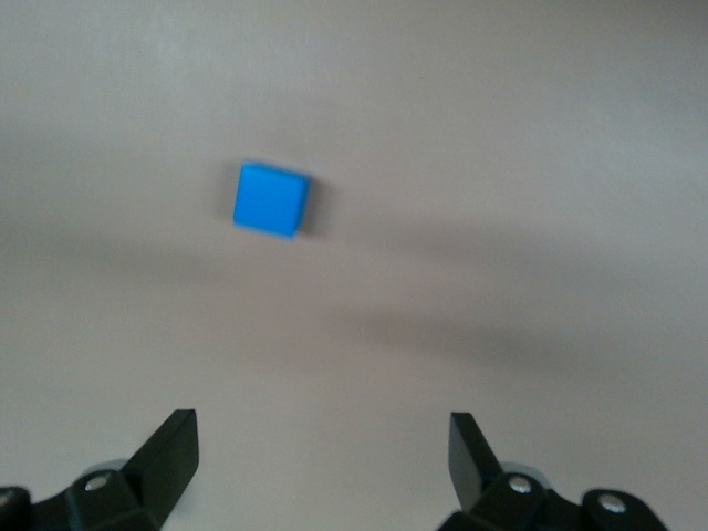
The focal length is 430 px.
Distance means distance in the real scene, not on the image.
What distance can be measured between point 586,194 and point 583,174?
0.02 meters

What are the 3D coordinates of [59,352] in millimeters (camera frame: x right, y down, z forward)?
(-294, 84, 419)

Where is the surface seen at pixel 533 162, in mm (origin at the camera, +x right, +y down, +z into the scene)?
(151, -90, 365)

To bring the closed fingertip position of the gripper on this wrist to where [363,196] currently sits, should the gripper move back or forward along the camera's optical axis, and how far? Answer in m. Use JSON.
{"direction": "forward", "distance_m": 0.210}

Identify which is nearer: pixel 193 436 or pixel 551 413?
pixel 193 436

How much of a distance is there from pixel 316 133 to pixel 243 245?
4.66 inches

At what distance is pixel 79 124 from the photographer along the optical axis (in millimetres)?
357

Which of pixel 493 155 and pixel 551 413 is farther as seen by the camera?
pixel 551 413

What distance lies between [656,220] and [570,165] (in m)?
0.10

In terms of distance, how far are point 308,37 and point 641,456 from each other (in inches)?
20.74

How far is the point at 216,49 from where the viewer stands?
34.0 centimetres

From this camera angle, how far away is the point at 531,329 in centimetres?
41.0

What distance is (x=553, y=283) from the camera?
39.6cm

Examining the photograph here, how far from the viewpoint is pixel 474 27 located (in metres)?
0.34

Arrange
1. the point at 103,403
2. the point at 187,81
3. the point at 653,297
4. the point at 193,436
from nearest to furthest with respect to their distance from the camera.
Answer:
the point at 193,436
the point at 187,81
the point at 653,297
the point at 103,403

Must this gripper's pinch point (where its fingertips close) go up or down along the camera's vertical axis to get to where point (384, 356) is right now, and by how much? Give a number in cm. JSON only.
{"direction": "down", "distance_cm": 2.8}

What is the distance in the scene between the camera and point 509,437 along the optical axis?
0.45 m

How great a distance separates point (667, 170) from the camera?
1.202 feet

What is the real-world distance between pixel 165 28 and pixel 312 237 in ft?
0.67

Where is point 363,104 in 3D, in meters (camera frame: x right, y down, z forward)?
(0.005, -0.134, 0.352)

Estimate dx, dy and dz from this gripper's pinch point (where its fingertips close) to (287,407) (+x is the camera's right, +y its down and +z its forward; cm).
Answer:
(-6.0, 8.3, 27.2)

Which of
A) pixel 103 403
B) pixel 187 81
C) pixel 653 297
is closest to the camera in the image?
pixel 187 81

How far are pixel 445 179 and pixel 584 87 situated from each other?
5.25 inches

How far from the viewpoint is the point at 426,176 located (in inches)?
14.52

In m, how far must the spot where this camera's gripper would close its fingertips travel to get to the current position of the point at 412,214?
0.25

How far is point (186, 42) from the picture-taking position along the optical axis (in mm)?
339

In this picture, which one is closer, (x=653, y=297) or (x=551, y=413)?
(x=653, y=297)
